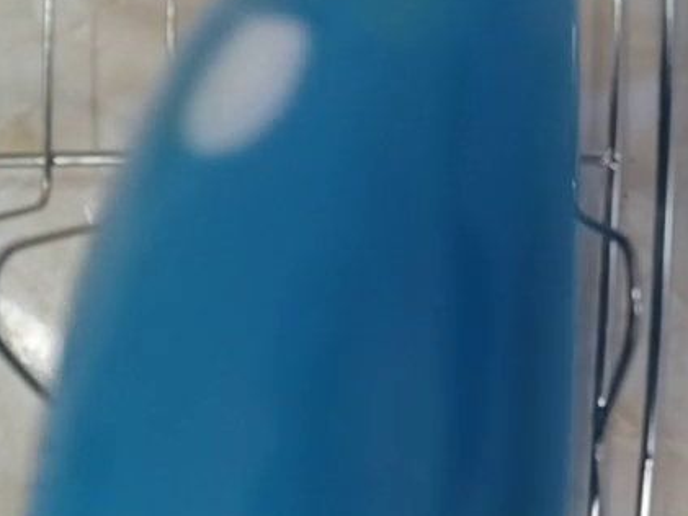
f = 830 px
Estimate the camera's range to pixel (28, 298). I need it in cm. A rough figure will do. 22 centimeters.
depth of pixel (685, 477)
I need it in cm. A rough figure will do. 22 centimeters.
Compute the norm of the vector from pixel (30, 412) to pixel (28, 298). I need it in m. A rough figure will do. 0.03 meters.
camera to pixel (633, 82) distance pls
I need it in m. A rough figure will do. 0.21 meters.
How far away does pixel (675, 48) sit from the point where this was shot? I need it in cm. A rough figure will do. 20 centimeters.
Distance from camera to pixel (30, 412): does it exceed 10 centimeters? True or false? True.
